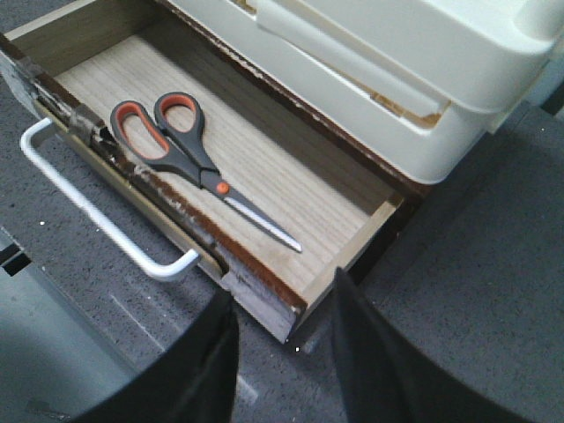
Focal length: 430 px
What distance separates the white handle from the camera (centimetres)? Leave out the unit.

32.0

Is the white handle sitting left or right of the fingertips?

left

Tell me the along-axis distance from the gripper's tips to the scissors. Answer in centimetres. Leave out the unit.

24.3

